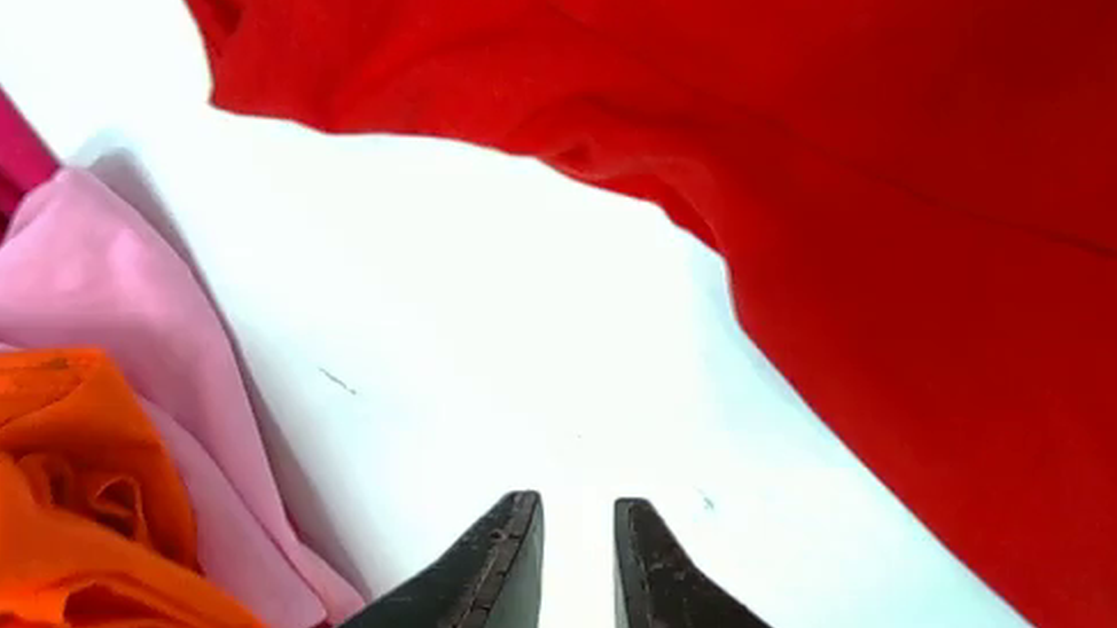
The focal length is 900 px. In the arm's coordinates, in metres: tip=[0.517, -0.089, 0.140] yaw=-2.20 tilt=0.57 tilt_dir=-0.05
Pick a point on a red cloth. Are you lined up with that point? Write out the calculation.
Red cloth: pixel (998, 113)
Where the gripper would land: (731, 312)
Error right in the picture: about 0.060 m
Error up in the picture: about 0.056 m
Picture right, in the arm's axes = (cos(yaw), sin(yaw)) = (cos(-2.20), sin(-2.20)) = (-0.589, -0.808)
Picture up, in the arm's axes = (-sin(yaw), cos(yaw)) = (0.808, -0.589)
Move = error right * picture right + error up * picture up = 0.060 * (-0.589, -0.808) + 0.056 * (0.808, -0.589) = (0.010, -0.081) m
Target = tip + move = (0.517, -0.089) + (0.010, -0.081) = (0.527, -0.170) m
Distance to move = sqrt(0.010^2 + (-0.081)^2) = 0.082 m
Lined up (within 0.02 m)? 0.082 >= 0.02, so no
